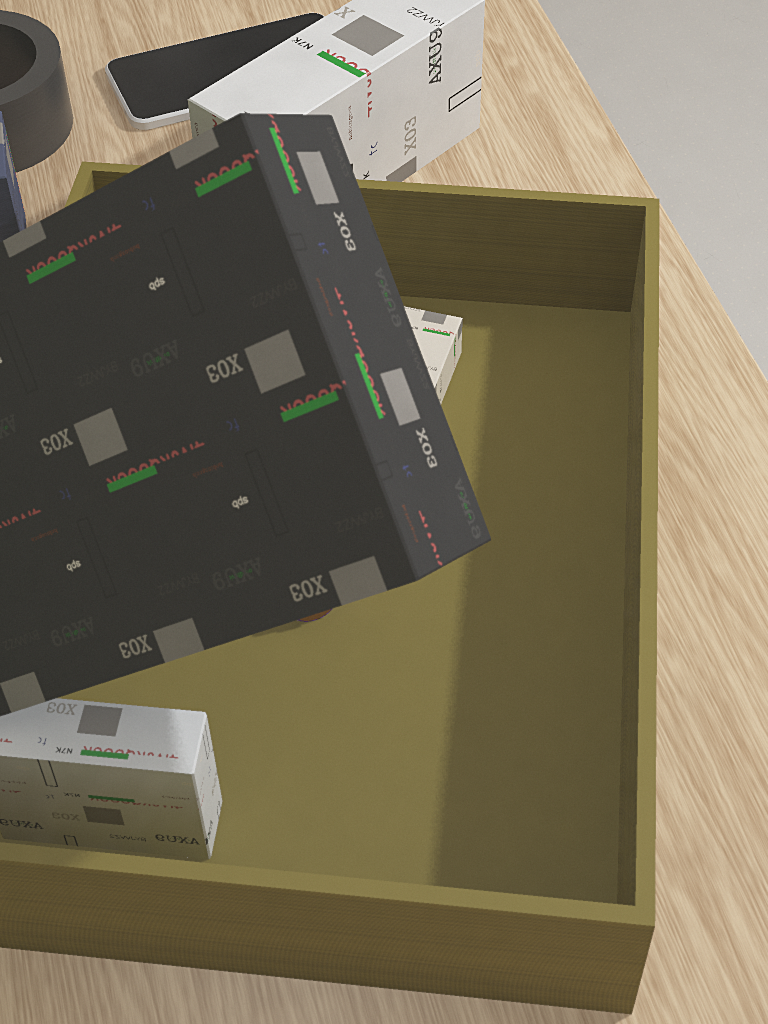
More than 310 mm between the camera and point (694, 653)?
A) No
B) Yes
B)
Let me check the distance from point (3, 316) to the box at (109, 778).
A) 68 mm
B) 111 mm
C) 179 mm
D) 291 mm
C)
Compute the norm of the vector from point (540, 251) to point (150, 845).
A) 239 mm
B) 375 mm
B)
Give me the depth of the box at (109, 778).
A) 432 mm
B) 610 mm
B)
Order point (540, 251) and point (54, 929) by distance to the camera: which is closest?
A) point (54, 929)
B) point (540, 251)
A)
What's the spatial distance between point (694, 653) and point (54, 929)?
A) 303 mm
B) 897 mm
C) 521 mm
A)
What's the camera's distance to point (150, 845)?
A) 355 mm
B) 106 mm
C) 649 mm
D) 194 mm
C)
